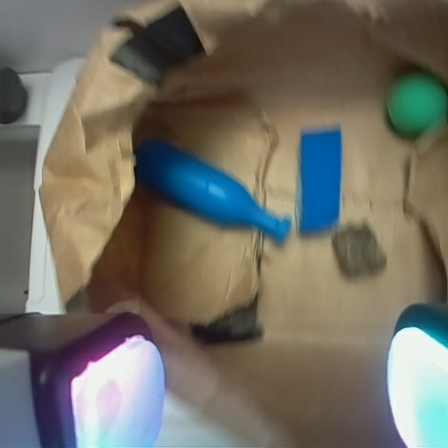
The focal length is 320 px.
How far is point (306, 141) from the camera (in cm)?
21.2
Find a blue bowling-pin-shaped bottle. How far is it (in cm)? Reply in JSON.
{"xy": [205, 192], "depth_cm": 20.1}
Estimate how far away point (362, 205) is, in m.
0.227
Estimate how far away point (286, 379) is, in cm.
21.2
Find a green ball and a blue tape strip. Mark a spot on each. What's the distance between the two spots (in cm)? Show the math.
Green ball: pixel (418, 104), depth: about 20.5 cm
Blue tape strip: pixel (320, 178), depth: about 20.8 cm
Difference across the image: about 8.3 cm
Depth difference = 20.8 - 20.5 = 0.3 cm
Total distance = sqrt(difference across the image^2 + depth difference^2) = sqrt(8.3^2 + 0.3^2) = 8.3 cm
